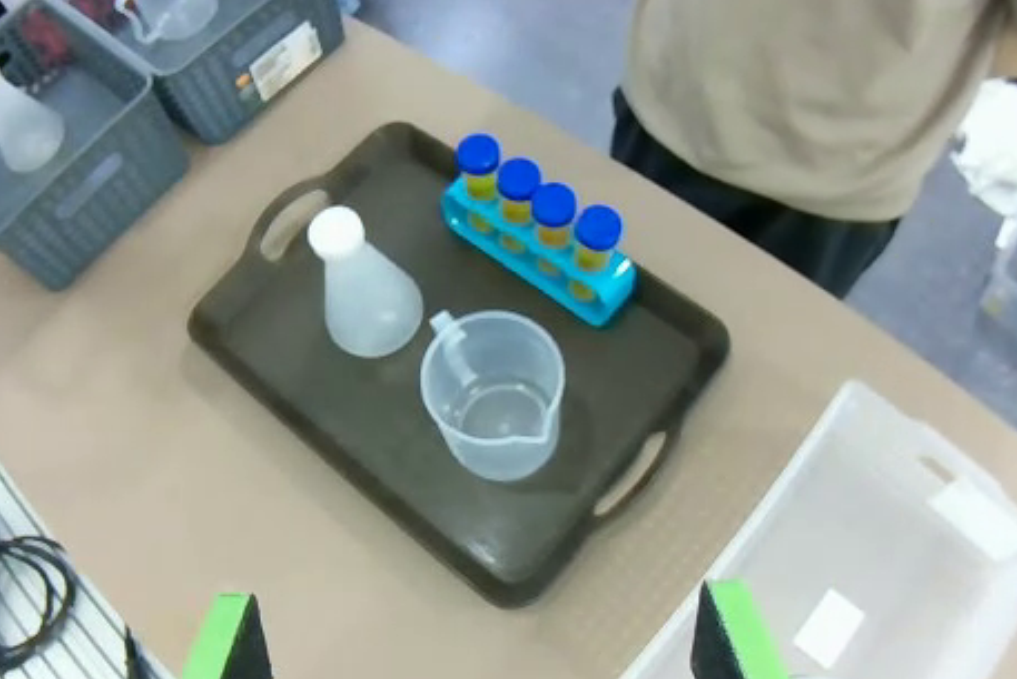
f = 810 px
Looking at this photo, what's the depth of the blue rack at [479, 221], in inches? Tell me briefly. Measured from the camera, the blue rack at [479, 221] is 26.5 inches away.
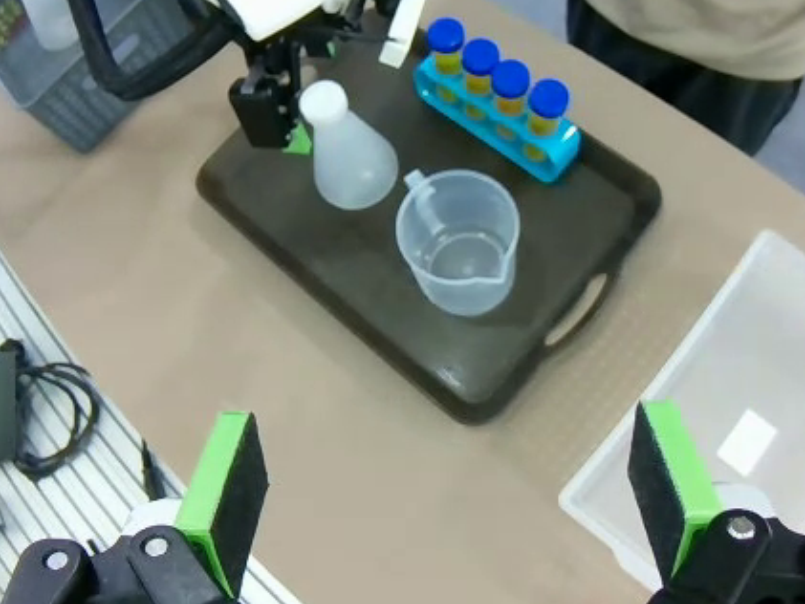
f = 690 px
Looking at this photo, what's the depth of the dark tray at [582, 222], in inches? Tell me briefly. Measured from the camera, the dark tray at [582, 222] is 25.4 inches away.
